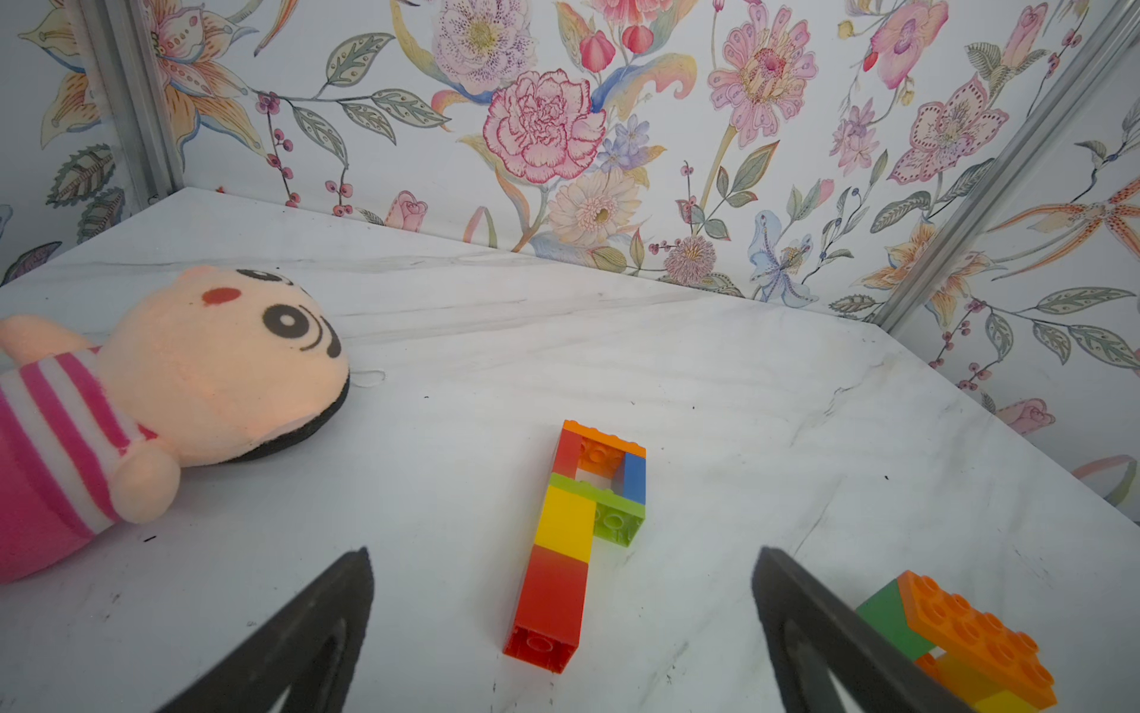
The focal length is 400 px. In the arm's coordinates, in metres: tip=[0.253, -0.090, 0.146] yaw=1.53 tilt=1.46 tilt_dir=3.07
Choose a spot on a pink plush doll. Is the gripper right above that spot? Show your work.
Pink plush doll: at (154, 395)
Going straight down, the gripper lands: below the image
Offset right in the image ≈ -0.175 m
Offset up in the image ≈ 0.090 m
Image right, in the arm's axes = (cos(yaw), sin(yaw)) = (cos(1.53), sin(1.53)) = (0.041, 0.999)
Image up, in the arm's axes = (-sin(yaw), cos(yaw)) = (-0.999, 0.041)
Move = offset right × image right + offset up × image up = -0.175 × (0.041, 0.999) + 0.090 × (-0.999, 0.041) = (-0.097, -0.171) m
New position = tip + move = (0.253, -0.090) + (-0.097, -0.171) = (0.156, -0.261) m
Distance to move = √((-0.097)² + (-0.171)²) = 0.197 m
Lined up (within 0.02 m)? 0.197 ≥ 0.02, so no
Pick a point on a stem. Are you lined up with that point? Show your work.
Stem: at (552, 611)
Going straight down, the gripper lands: below the image
Offset right in the image ≈ 0.023 m
Offset up in the image ≈ 0.042 m
Image right, in the arm's axes = (cos(yaw), sin(yaw)) = (cos(1.53), sin(1.53)) = (0.041, 0.999)
Image up, in the arm's axes = (-sin(yaw), cos(yaw)) = (-0.999, 0.041)
Move = offset right × image right + offset up × image up = 0.023 × (0.041, 0.999) + 0.042 × (-0.999, 0.041) = (-0.041, 0.025) m
New position = tip + move = (0.253, -0.090) + (-0.041, 0.025) = (0.212, -0.065) m
Distance to move = √((-0.041)² + 0.025²) = 0.048 m
Lined up (within 0.02 m)? 0.048 ≥ 0.02, so no
